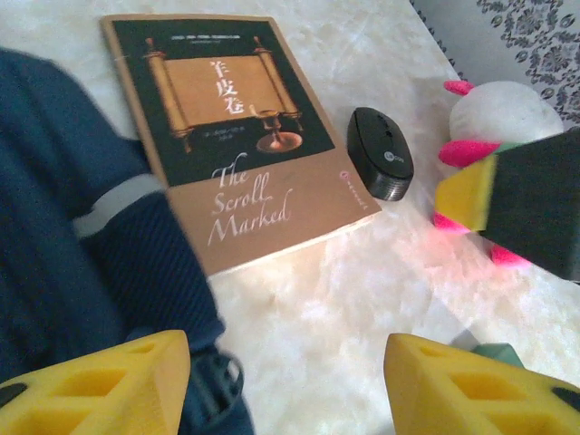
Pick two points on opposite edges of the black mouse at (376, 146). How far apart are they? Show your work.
Physical span ~ 9.4 cm
Opposite edges: (356, 108), (402, 196)
Span in pixels = sqrt((402 - 356)**2 + (196 - 108)**2) = 99 px
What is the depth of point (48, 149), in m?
0.16
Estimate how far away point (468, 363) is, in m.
0.07
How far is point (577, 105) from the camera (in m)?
0.43
